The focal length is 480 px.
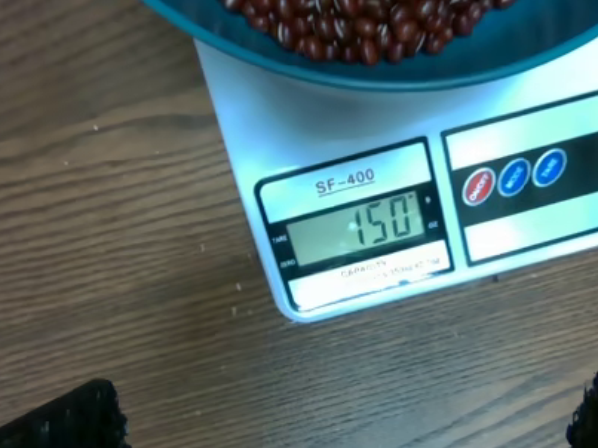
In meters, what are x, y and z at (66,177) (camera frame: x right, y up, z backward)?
(-0.096, 0.019, -0.214)

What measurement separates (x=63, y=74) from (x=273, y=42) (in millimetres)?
110

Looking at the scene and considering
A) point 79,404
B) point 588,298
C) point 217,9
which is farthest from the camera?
point 588,298

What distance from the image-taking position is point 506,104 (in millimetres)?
175

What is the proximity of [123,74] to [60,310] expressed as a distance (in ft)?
0.344

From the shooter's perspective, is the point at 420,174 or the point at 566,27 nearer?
the point at 566,27

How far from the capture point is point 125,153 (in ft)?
0.693

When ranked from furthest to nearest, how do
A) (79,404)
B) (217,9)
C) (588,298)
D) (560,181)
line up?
(588,298) → (560,181) → (217,9) → (79,404)

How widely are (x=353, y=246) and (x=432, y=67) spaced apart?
3.06 inches

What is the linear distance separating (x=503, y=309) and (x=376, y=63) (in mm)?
126

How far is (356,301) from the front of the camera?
0.197 meters

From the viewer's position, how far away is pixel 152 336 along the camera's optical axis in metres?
0.220

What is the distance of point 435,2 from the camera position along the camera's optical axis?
0.143 metres

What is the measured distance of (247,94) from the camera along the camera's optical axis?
182mm

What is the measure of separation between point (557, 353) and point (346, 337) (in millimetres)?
98

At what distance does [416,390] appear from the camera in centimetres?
21.4

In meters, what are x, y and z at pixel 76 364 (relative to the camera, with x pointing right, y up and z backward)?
(-0.098, -0.062, -0.224)

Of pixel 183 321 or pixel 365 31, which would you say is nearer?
pixel 365 31

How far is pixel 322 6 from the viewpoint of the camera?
143 millimetres

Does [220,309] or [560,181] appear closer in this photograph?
[560,181]

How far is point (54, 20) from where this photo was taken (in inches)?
8.14

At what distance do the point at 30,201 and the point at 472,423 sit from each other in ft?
0.715

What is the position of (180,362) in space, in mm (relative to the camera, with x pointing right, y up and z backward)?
(-52, -62, -221)
